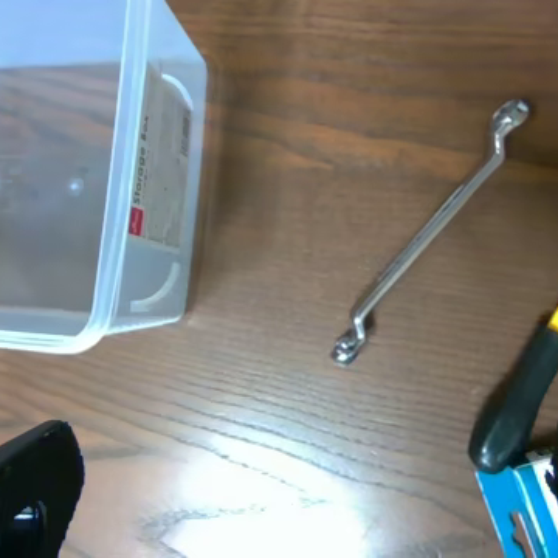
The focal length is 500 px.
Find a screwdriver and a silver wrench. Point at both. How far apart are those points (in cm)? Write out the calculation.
Screwdriver: at (502, 428), depth ≈ 24.0 cm
Silver wrench: at (509, 117), depth ≈ 26.3 cm
Gap across the image ≈ 15.7 cm
Depth gap = 26.3 − 24.0 = 2.3 cm
Distance = √(gap across the image² + depth gap²) = √(15.7² + 2.3²) = 15.9 cm
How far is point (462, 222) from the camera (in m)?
0.267
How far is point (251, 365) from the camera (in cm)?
28.6
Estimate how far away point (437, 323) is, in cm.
26.6
